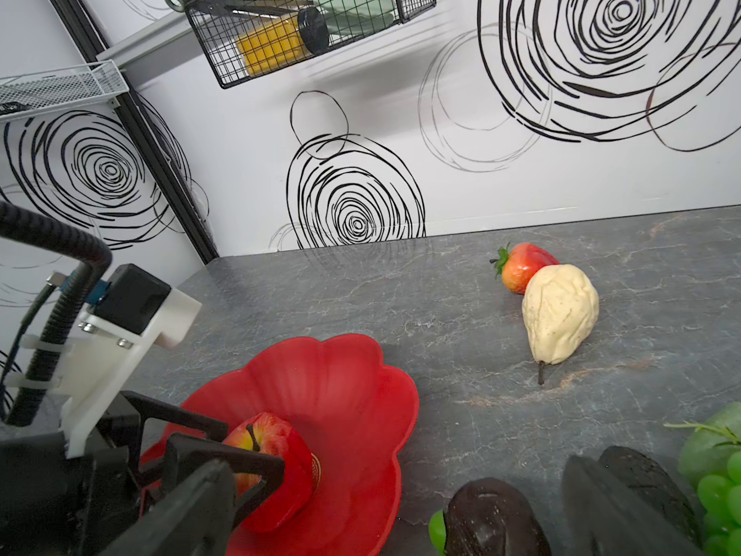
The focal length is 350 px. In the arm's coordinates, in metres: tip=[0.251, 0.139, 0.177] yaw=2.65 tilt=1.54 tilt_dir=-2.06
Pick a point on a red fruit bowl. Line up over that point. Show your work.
Red fruit bowl: pixel (347, 400)
Going straight down, the gripper lands: below the image
Offset right in the image ≈ -0.094 m
Offset up in the image ≈ 0.193 m
Image right, in the arm's axes = (cos(yaw), sin(yaw)) = (cos(2.65), sin(2.65)) = (-0.882, 0.472)
Image up, in the arm's axes = (-sin(yaw), cos(yaw)) = (-0.472, -0.882)
Move = offset right × image right + offset up × image up = -0.094 × (-0.882, 0.472) + 0.193 × (-0.472, -0.882) = (-0.008, -0.215) m
New position = tip + move = (0.251, 0.139) + (-0.008, -0.215) = (0.243, -0.076) m
Length of the move = √((-0.008)² + (-0.215)²) = 0.215 m
Lined up already (within 0.02 m)? 0.215 ≥ 0.02, so no
